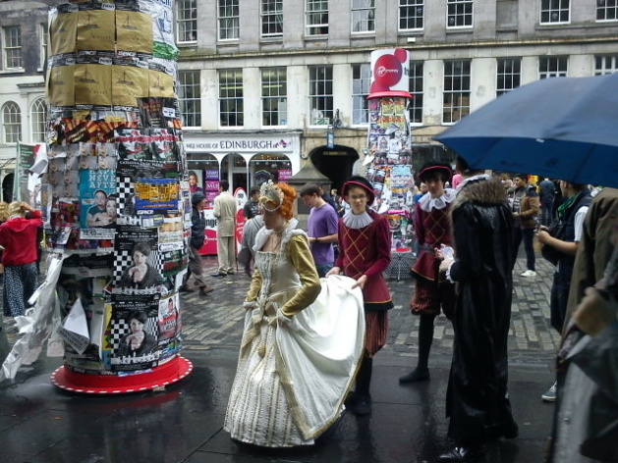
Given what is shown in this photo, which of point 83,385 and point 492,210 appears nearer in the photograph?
point 492,210

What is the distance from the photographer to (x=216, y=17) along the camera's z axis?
93.7 feet

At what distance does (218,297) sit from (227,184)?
3.93m

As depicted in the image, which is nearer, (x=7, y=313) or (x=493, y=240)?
(x=493, y=240)

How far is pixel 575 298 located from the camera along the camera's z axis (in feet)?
11.9

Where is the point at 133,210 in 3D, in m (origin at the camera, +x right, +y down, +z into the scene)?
(-1.59, -0.19, 5.54)

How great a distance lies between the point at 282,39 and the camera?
90.9 ft

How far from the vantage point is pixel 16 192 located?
42.0 feet

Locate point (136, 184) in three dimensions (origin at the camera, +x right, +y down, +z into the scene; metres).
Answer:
(-1.57, -0.42, 5.55)

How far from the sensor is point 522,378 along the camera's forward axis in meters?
5.79

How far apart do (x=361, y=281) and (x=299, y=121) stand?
2313cm

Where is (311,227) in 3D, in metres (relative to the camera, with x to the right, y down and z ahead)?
(0.04, -0.06, 8.00)

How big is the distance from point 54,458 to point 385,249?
2.98 meters

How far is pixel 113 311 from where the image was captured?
18.3 ft

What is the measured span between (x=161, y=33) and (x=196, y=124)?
2413cm

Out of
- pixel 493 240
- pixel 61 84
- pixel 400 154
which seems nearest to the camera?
pixel 493 240

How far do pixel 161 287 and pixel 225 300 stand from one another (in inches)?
175

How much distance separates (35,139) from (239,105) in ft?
37.1

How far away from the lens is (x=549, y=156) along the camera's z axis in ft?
11.0

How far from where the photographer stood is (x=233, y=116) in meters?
28.8

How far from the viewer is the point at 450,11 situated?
25703 mm

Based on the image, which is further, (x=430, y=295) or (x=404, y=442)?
(x=430, y=295)

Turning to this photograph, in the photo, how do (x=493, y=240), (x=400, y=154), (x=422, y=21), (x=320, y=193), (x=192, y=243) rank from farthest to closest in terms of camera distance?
(x=422, y=21)
(x=400, y=154)
(x=192, y=243)
(x=320, y=193)
(x=493, y=240)
